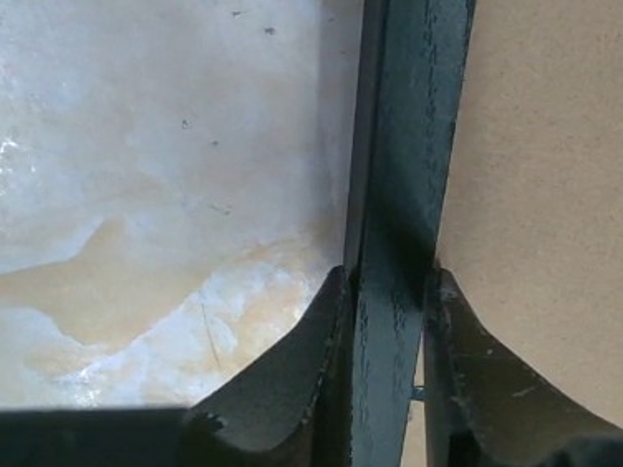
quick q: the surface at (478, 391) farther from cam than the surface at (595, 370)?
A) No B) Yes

A

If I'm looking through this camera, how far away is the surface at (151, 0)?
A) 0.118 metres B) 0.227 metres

A

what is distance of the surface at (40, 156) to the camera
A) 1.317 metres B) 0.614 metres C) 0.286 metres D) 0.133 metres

D

